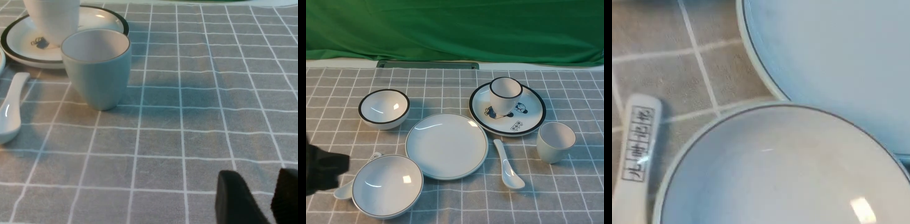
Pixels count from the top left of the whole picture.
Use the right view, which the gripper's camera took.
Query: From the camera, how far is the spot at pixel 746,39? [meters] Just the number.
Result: 0.340
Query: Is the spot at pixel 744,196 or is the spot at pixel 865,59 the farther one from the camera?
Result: spot at pixel 865,59
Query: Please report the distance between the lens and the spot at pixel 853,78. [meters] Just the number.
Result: 0.362
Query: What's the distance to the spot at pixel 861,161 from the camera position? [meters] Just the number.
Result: 0.335
